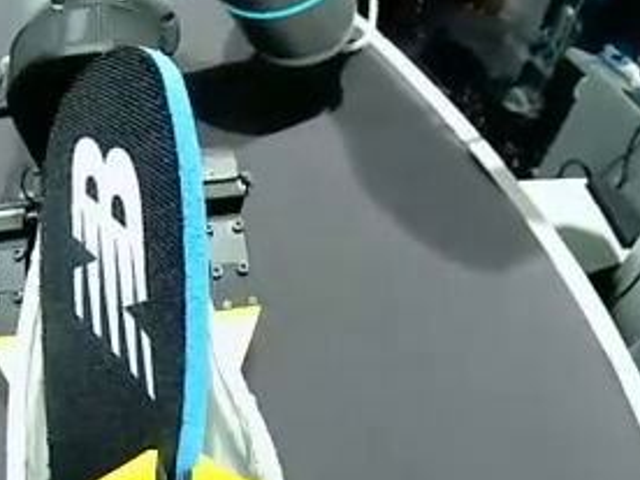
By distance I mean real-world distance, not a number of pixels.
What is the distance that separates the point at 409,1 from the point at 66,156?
9.338 feet

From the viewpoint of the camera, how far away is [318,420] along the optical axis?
239mm

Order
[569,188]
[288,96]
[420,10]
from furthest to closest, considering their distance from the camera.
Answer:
[420,10] → [569,188] → [288,96]

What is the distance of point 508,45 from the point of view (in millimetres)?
2592

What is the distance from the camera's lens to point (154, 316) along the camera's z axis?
10.8 centimetres

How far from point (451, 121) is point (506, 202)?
11.8 centimetres

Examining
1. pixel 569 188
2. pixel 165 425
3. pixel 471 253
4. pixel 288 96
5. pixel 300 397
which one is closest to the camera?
pixel 165 425

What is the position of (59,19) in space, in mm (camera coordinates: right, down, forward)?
(-95, -89, 158)

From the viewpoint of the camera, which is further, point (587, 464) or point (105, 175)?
point (587, 464)

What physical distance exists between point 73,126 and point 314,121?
29.9 cm

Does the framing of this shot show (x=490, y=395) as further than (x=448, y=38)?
No

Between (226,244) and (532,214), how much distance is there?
32.1cm

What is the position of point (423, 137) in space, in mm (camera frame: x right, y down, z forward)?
(99, -94, 446)

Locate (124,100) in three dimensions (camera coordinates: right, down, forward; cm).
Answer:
(-5.1, -3.8, 12.1)

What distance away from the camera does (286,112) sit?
16.38 inches

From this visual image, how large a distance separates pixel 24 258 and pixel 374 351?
19.3 centimetres

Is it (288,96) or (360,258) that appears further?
(288,96)

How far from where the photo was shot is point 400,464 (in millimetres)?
234

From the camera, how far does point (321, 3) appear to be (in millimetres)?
324

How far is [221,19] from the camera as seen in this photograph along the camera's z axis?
529 mm

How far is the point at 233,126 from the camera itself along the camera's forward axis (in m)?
0.38

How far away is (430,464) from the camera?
0.24 meters
